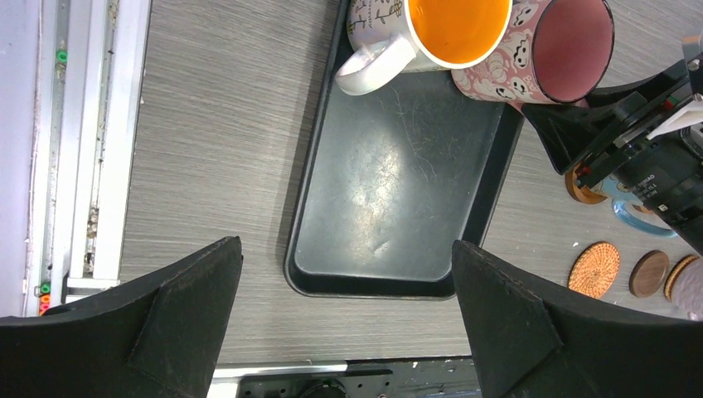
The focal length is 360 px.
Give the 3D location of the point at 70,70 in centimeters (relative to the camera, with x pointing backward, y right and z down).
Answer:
(-29.9, -23.7, -11.0)

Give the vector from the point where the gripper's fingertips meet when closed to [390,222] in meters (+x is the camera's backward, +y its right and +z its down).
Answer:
(-0.265, 0.047, 0.007)

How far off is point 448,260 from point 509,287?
37.9 centimetres

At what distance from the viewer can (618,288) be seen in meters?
0.613

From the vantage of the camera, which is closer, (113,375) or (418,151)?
(113,375)

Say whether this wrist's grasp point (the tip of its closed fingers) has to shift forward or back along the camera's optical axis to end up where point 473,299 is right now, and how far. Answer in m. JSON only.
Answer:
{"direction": "back", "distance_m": 0.027}

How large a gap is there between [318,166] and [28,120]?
0.838 feet

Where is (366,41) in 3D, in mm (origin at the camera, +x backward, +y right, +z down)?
(-296, 13, -132)

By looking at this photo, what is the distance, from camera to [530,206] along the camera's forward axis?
0.484 m

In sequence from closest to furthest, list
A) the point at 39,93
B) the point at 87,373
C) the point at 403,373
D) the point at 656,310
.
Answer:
the point at 87,373, the point at 39,93, the point at 403,373, the point at 656,310

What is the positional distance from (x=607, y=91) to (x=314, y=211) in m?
0.284

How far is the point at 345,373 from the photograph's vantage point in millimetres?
448

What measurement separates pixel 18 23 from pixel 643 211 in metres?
0.669

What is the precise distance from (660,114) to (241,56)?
328mm

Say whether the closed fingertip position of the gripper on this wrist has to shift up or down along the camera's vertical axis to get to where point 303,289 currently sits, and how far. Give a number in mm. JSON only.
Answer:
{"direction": "down", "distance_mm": 74}

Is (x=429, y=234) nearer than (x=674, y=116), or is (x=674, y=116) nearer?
(x=674, y=116)

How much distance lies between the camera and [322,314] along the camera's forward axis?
0.420m

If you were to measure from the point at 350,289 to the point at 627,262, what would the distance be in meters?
0.510

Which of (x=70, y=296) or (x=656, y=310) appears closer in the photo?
(x=70, y=296)

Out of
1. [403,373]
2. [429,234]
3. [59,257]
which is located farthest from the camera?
[403,373]

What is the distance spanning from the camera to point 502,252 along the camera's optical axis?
0.491 m

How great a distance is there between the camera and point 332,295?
0.387 m

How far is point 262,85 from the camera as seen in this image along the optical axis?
0.325 m

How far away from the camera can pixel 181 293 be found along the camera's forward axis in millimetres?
97

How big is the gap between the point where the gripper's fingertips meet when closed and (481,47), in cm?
20.3

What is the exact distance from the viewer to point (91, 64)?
295 mm

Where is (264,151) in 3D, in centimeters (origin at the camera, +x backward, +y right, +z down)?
(-34.2, -8.3, -4.8)
